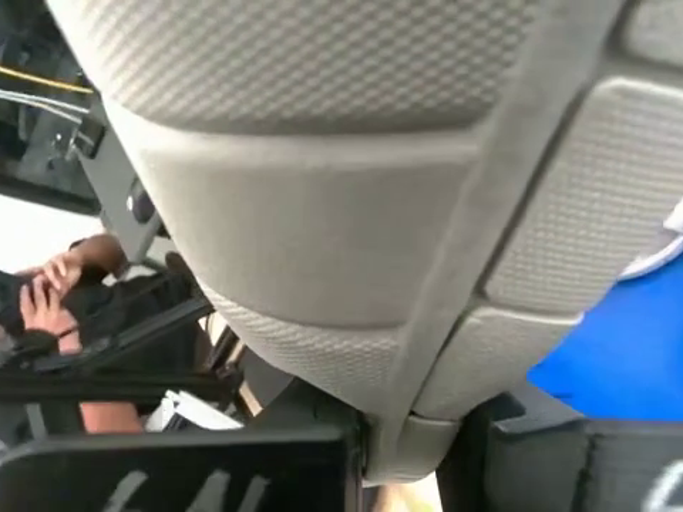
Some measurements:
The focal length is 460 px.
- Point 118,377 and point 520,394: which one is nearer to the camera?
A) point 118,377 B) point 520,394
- B
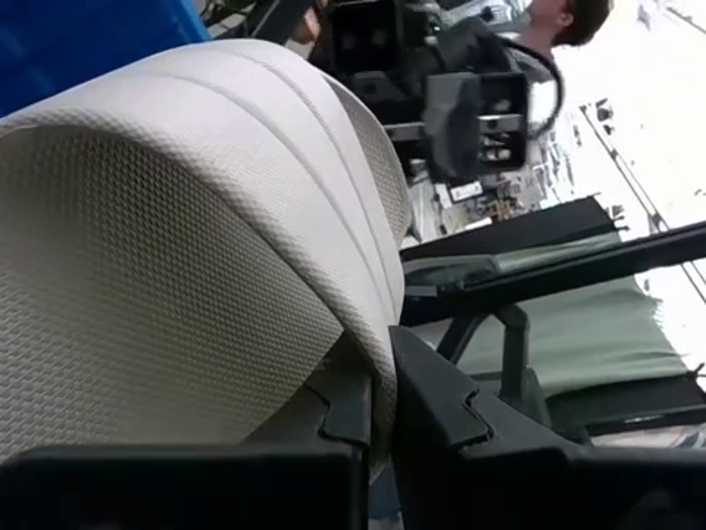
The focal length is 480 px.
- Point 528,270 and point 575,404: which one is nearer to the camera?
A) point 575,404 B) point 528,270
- B
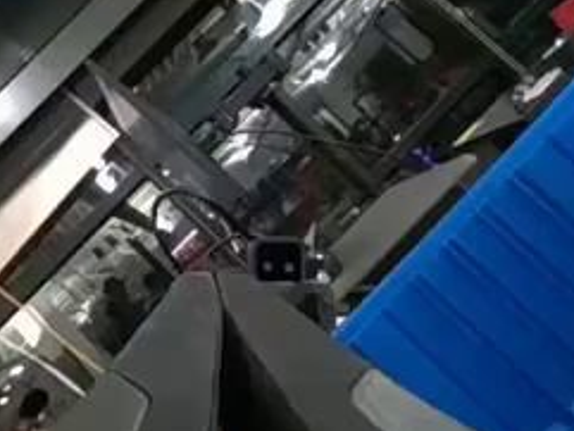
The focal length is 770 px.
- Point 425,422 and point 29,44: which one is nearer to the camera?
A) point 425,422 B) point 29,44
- A
